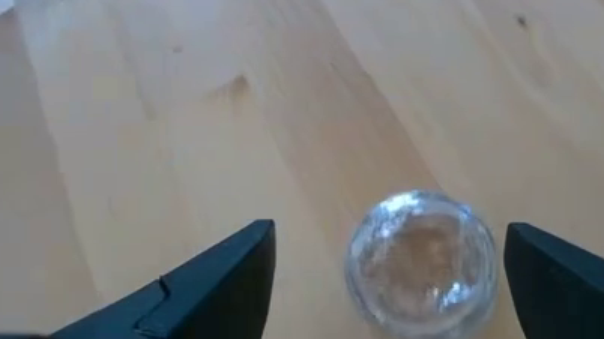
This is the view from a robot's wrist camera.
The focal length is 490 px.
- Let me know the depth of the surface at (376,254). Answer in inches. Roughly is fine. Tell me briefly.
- The surface at (376,254) appears at a camera distance of 5 inches.
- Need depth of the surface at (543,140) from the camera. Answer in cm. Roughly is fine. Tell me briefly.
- The surface at (543,140) appears at a camera distance of 17 centimetres.
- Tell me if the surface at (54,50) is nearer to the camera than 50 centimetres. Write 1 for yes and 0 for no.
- 1
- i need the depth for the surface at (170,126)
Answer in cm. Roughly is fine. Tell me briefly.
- Measured from the camera, the surface at (170,126) is 22 centimetres away.
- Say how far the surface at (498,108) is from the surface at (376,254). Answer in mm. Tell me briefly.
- Measured point to point, the surface at (498,108) and the surface at (376,254) are 94 millimetres apart.
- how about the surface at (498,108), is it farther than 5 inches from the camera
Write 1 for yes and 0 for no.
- 1
